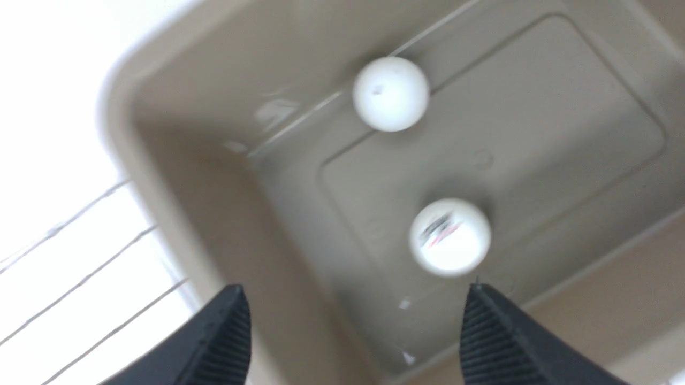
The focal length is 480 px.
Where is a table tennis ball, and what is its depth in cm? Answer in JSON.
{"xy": [391, 94], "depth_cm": 24.5}
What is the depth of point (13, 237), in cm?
30.2
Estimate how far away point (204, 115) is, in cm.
24.3
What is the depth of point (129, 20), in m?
0.311
